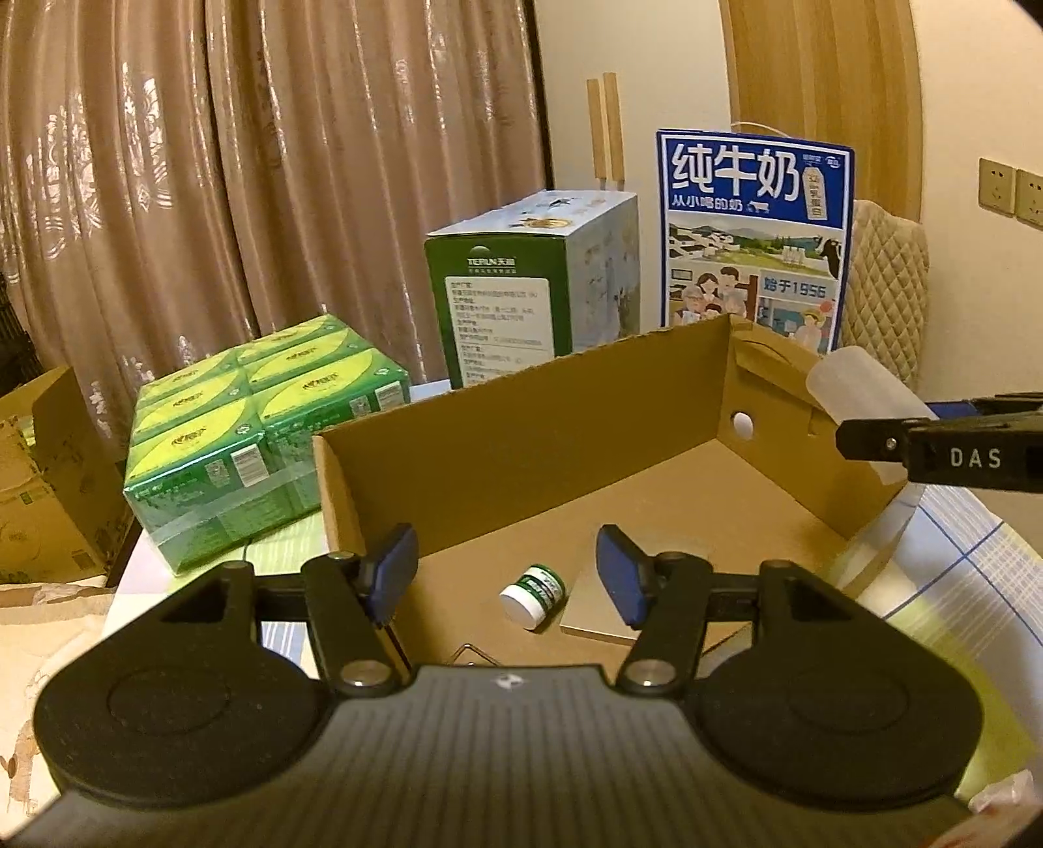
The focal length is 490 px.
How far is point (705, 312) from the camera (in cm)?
54.4
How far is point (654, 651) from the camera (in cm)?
6.5
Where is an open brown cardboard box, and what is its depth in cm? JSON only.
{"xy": [522, 424], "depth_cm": 33.2}
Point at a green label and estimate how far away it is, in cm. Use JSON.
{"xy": [533, 592], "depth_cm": 28.6}
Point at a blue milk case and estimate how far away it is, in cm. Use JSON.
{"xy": [757, 235], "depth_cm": 46.7}
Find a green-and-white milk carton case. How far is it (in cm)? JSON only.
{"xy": [535, 287], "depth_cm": 36.9}
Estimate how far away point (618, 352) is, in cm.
33.9
